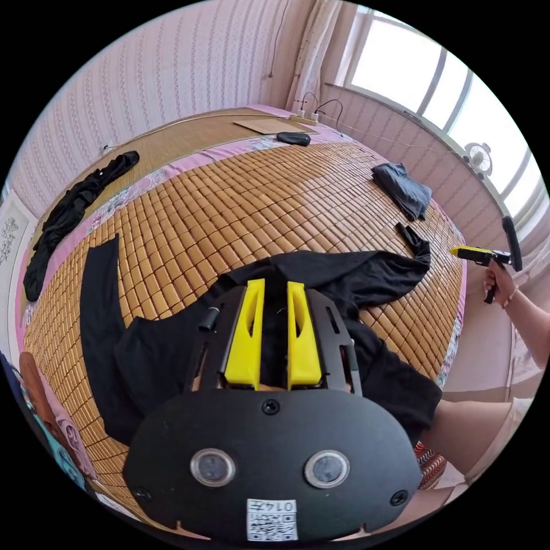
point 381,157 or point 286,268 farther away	point 381,157
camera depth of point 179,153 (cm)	46.0
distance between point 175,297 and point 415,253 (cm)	62.0
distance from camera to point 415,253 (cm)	37.1
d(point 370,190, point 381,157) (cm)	59.4
